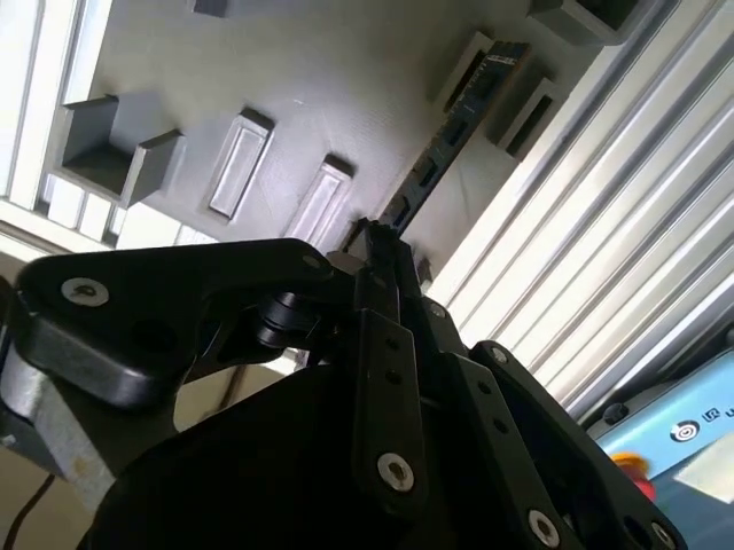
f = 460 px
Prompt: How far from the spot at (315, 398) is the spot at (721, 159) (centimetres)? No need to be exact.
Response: around 27 cm

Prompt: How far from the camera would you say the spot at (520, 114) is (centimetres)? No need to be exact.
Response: around 20 cm

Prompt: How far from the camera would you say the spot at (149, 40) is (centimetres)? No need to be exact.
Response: around 21 cm

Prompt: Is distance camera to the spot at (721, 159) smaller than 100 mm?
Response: no

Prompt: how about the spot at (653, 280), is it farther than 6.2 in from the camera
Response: yes

